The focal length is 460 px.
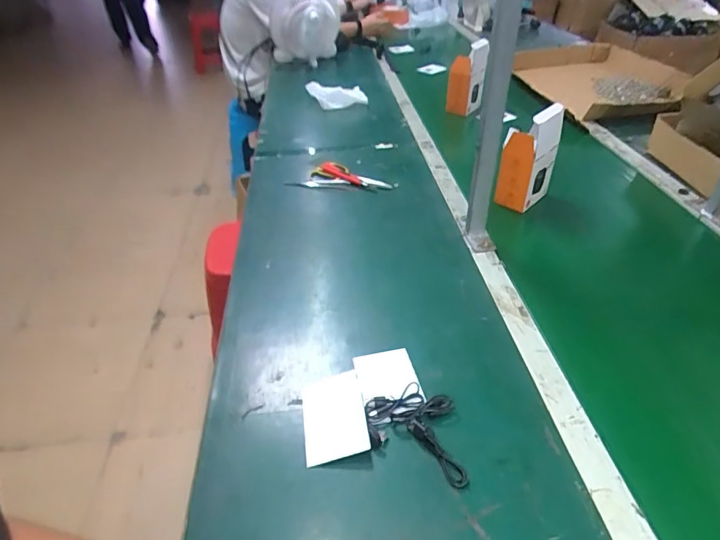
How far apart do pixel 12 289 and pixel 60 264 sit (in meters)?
0.180

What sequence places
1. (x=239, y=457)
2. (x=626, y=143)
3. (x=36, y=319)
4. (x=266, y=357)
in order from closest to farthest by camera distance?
(x=239, y=457) < (x=266, y=357) < (x=626, y=143) < (x=36, y=319)

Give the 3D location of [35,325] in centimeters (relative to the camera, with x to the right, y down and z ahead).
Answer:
(-116.4, 19.8, 164.7)

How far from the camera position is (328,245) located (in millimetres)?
764

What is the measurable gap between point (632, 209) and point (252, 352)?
79.7 cm

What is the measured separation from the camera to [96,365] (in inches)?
59.78

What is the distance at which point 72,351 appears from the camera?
1571 millimetres

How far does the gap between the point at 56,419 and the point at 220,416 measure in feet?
3.969

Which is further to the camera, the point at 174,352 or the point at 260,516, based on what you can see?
the point at 174,352

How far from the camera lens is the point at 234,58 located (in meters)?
1.811

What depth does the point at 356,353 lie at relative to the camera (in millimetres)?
592

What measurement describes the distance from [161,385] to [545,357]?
125.4cm

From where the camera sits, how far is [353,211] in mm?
843

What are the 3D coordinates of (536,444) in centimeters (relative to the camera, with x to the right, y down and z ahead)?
(18.8, 18.5, 48.8)

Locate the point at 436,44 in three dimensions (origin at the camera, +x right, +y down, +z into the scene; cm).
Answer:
(33.6, -99.2, 202.2)

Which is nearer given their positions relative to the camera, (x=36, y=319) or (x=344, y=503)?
(x=344, y=503)

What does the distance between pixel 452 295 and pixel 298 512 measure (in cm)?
35.9

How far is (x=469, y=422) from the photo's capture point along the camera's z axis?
0.509m

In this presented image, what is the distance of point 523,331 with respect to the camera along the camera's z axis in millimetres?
604

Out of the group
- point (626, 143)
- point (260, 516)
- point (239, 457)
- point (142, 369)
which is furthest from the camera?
point (142, 369)

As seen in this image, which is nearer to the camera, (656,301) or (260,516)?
(260,516)

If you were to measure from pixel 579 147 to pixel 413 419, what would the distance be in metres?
0.897

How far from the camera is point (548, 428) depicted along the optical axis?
0.505 m
